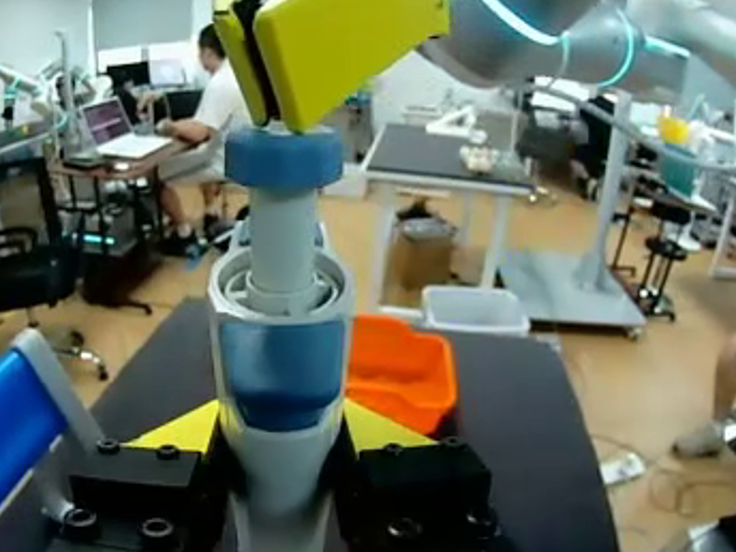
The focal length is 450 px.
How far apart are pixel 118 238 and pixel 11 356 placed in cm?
249.1

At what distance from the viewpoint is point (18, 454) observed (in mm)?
210

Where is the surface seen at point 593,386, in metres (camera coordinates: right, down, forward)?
(1.025, 0.500, 1.821)

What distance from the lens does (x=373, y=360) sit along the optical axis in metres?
0.67

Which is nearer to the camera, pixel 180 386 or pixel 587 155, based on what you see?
pixel 180 386

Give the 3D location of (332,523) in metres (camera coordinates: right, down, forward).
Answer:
(-0.026, 0.268, 0.440)

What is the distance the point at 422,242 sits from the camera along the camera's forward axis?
7.636 feet

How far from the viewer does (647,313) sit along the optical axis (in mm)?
2385

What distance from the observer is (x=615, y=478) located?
4.378 ft

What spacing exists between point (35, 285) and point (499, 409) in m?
1.40

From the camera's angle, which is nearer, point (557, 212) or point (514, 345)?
point (514, 345)

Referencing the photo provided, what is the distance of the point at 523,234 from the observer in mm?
3383

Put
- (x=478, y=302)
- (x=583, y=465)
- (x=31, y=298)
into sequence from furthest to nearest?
(x=478, y=302) > (x=31, y=298) > (x=583, y=465)

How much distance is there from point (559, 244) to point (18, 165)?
334.0 centimetres

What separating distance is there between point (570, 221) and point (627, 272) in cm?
97.5

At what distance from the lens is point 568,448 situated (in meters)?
0.55

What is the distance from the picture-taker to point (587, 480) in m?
0.50
